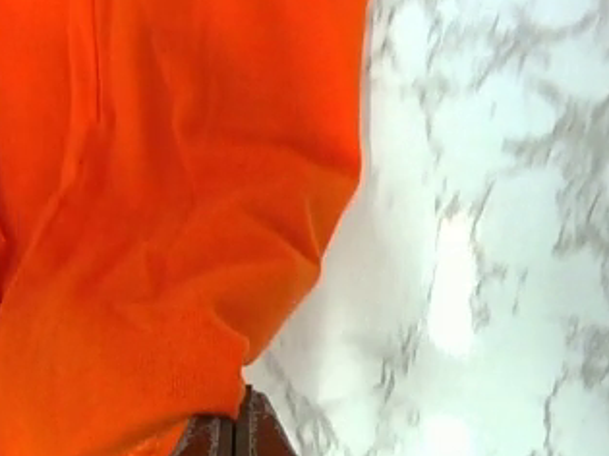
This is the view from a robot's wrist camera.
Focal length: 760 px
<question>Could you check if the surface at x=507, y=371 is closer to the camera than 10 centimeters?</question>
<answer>No.</answer>
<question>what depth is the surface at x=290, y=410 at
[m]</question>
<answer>About 0.240 meters.</answer>
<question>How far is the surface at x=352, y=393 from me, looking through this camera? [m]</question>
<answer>Maybe 0.240 meters.</answer>
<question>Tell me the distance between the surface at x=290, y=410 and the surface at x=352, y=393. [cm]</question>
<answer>It's about 2.1 centimeters.</answer>
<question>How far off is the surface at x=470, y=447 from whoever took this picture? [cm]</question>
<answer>Maybe 23.9 centimeters.</answer>
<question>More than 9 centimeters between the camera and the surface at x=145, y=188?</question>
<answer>Yes.</answer>
